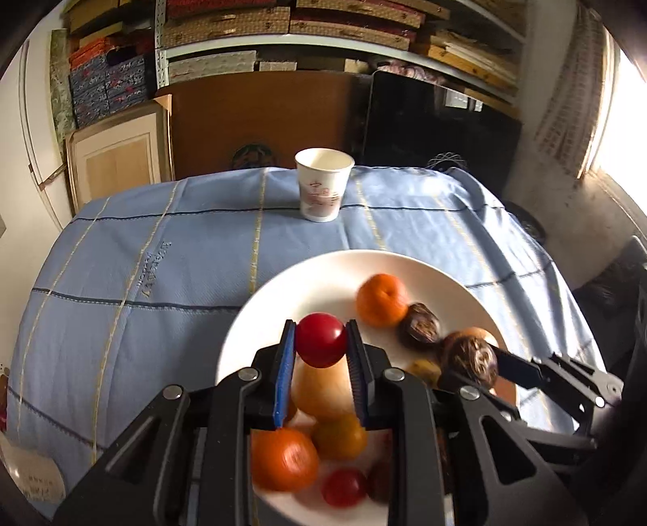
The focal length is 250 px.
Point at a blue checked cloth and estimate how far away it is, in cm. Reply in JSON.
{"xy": [142, 285], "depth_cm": 23.5}
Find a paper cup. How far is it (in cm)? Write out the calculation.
Position in the image: (318, 179)
Endpoints: (299, 187), (347, 182)
Apparent size = sqrt((347 - 299)^2 + (187 - 182)^2) = 48 px
Actual size: about 6.0 cm
Distance from the camera = focal length * actual size / apparent size = 250 * 6.0 / 48 = 31.2 cm
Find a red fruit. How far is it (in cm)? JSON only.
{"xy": [320, 336], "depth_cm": 11.3}
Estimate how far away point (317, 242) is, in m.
0.310
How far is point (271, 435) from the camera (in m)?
0.119
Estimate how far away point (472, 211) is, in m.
0.388
